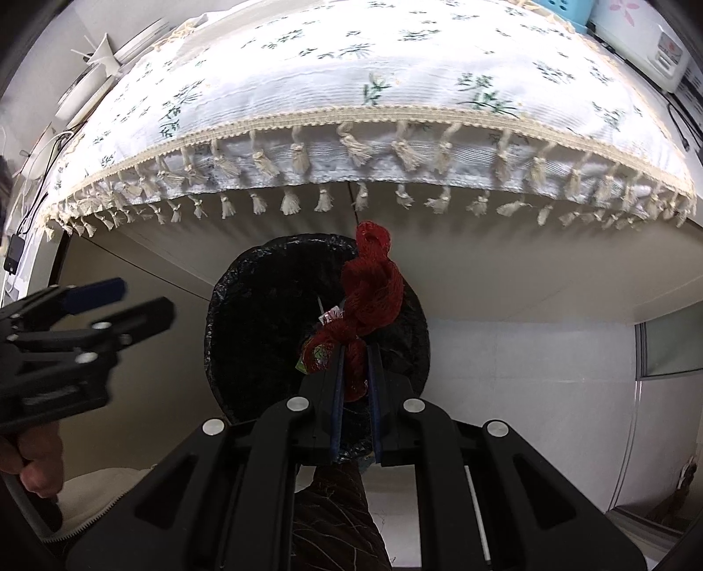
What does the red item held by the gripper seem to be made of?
It seems to be made of plastic netting or mesh.

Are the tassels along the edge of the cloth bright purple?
No, they're cream-colored.

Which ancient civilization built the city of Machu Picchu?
Machu Picchu was built by the Inca civilization.

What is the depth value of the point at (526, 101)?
0.104 meters

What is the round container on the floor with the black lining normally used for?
It is normally used for holding trash.

